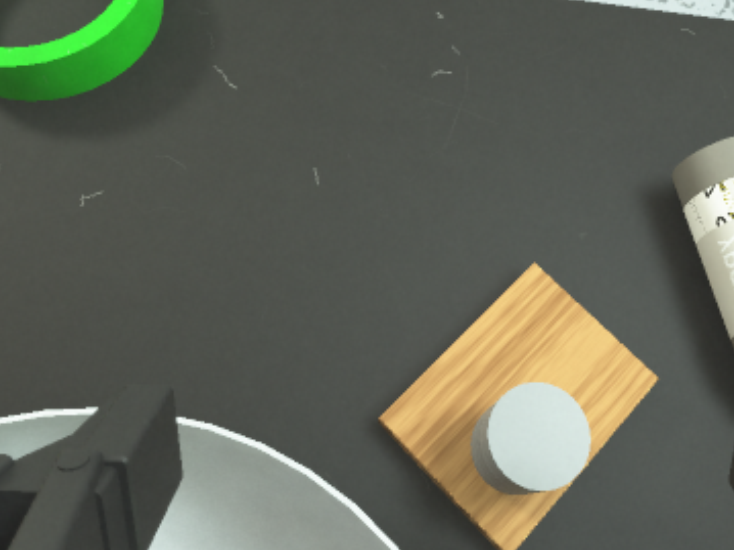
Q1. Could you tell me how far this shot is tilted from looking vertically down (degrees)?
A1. 18

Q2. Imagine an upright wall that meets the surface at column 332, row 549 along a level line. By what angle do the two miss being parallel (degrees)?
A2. 33

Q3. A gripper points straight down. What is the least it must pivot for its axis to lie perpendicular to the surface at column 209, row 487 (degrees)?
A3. 55

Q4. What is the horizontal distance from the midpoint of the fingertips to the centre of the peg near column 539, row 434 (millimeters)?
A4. 33

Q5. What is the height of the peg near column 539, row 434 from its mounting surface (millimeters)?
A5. 37

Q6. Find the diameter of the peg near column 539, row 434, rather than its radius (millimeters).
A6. 30

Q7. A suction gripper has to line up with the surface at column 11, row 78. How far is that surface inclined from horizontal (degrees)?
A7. 90

